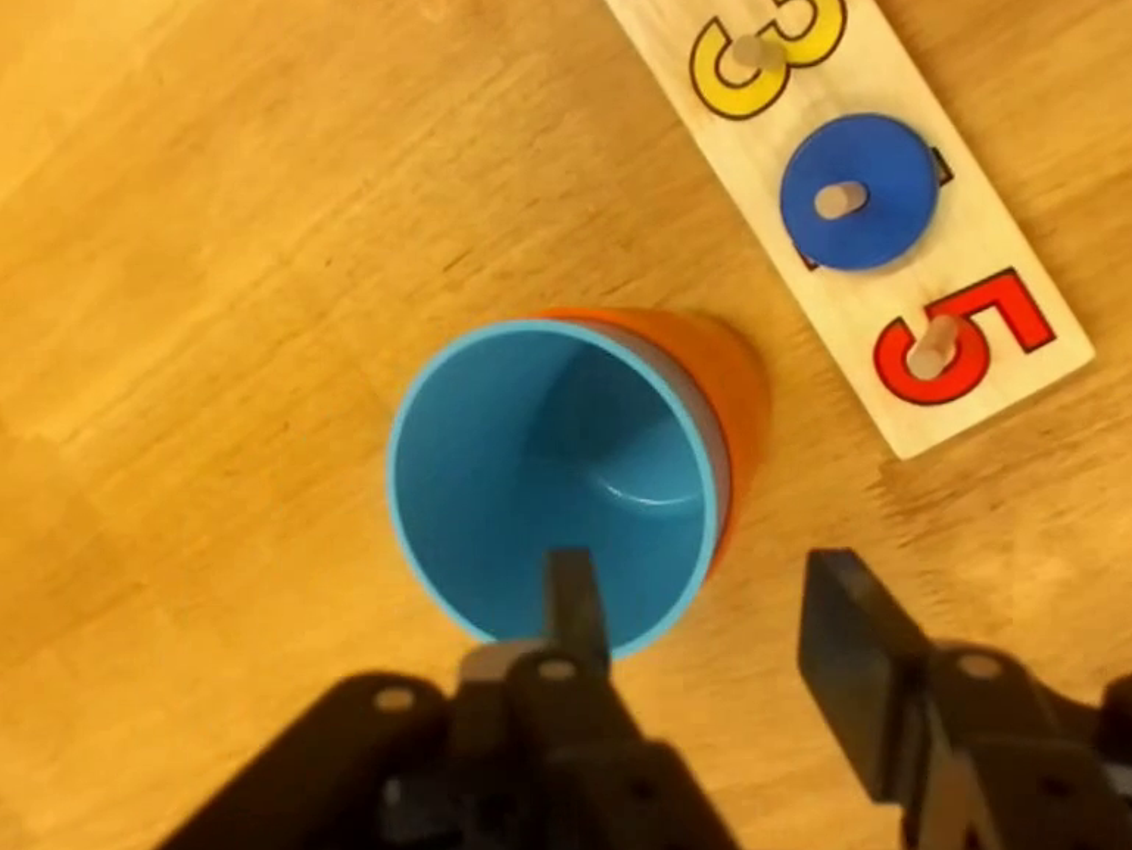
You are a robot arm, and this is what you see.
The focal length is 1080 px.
**Someone named the side of the yellow numeral that the blue cup is on and got it wrong. Which side did they name, right or left?**
right

**Which way does the yellow numeral slide in the picture if it's pulled toward the blue cup, left or right?**
left

**If y counts upward from the bottom of the image, does min(y of the blue disc, y of the blue cup) equal the y of the blue disc?**
no

